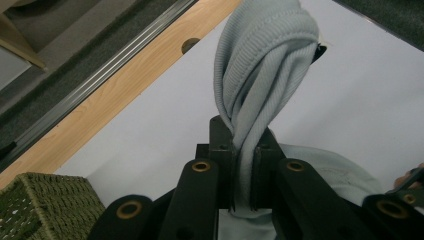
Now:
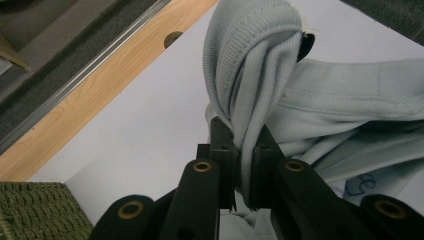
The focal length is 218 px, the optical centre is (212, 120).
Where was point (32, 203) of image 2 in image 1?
[61, 194]
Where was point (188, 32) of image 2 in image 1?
[205, 39]
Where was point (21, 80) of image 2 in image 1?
[39, 80]
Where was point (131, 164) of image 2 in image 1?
[149, 162]
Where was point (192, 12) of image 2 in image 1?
[209, 20]
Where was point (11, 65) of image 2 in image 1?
[30, 65]
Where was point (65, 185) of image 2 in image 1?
[87, 180]
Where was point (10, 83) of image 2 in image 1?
[29, 82]
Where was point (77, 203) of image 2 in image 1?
[98, 197]
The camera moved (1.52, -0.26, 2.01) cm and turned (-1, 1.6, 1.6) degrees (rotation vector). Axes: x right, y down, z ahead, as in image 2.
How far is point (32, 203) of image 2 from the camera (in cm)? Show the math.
Same point in image 1: (61, 194)
Lens distortion: small
Without the rotation = (61, 194) rotated by (1, -1.6, -1.6) degrees = (55, 196)
Disparity in x = 55 - 32 = 23 px
Pixels from centre = 55 - 212 = -157 px
Depth = (focal length * move right - pixels from centre * move ahead) / disparity = (218 * 1.52 - (-157) * 2.01) / 23 = (331.36 - (-315.57)) / 23 = 646.93 / 23 = 28.1 cm
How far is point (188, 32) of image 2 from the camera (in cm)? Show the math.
Same point in image 1: (205, 39)
Lens distortion: small
Without the rotation = (205, 39) rotated by (1, -1.6, -1.6) degrees = (197, 35)
Disparity in x = 197 - 188 = 9 px, too small to triangulate
Estimated depth ≈ 40.9 cm
